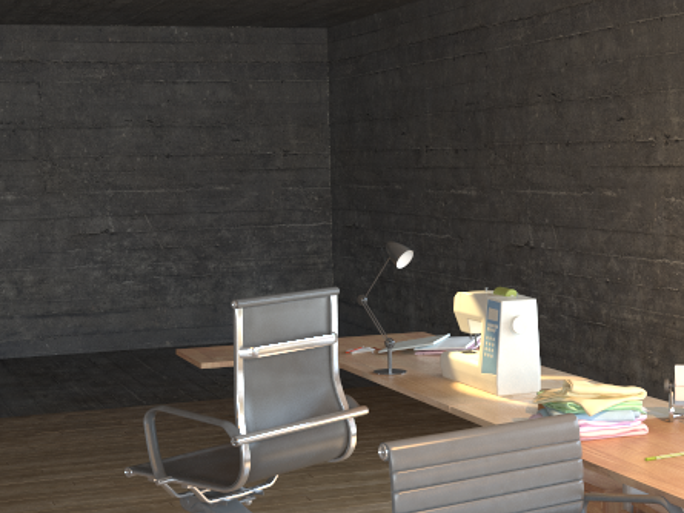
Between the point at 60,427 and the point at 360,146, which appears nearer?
the point at 60,427

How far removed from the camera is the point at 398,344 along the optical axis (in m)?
4.81

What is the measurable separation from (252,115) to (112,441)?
4699mm

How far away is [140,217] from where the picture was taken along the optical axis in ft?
35.9

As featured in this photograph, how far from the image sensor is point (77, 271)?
10.8 m

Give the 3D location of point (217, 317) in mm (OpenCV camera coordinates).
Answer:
(-1017, 488, 11193)

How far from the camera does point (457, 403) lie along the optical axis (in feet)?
12.3

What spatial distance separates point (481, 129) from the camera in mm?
8627

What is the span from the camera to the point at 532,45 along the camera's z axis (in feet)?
26.0

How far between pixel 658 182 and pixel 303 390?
3.22m

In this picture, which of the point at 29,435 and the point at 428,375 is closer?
the point at 428,375

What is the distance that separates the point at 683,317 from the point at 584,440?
3590 mm

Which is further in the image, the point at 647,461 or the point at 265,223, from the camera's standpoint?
the point at 265,223

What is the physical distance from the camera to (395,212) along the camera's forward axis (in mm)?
10089

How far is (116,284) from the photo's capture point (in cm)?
1090

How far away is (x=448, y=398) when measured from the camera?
3.81 meters

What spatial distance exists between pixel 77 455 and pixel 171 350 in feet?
13.6

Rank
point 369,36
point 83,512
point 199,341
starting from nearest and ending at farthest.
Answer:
point 83,512
point 369,36
point 199,341

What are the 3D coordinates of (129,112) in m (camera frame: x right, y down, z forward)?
(-1.70, -1.15, 10.85)

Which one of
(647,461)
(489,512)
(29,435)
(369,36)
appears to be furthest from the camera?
(369,36)

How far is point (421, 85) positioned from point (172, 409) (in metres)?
5.82

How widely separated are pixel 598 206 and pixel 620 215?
220 mm

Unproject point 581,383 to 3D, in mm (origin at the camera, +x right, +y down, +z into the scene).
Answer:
(570, 298, 3269)
